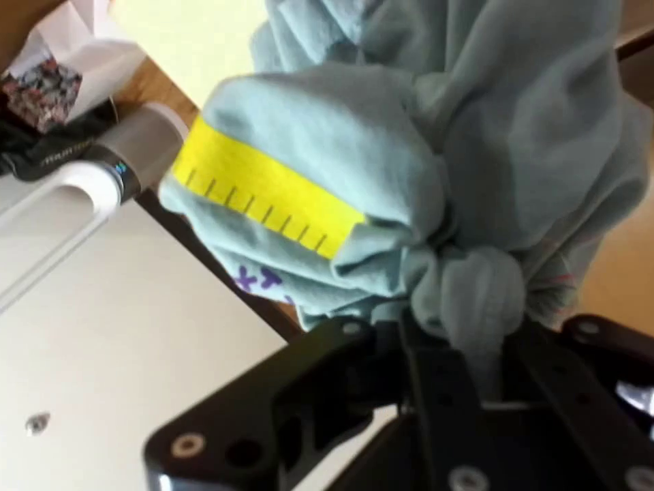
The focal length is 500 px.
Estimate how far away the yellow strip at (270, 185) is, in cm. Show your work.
Physical size ~ 1.8 cm
Opposite edges: (252, 218), (283, 164)
Size in pixels = sqrt((283 - 252)**2 + (218 - 164)**2) = 62 px
Distance from the camera = focal length * physical size / size in pixels = 500 * 1.8 / 62 = 14.5 cm
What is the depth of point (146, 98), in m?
1.62
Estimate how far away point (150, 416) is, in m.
1.80
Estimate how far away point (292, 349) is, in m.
0.11
